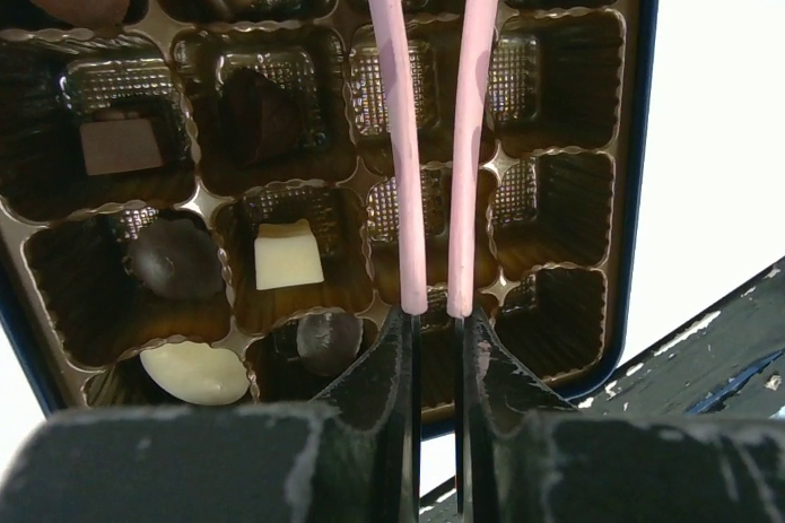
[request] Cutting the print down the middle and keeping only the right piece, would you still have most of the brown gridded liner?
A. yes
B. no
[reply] B
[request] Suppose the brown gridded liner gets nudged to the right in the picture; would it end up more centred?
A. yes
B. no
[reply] A
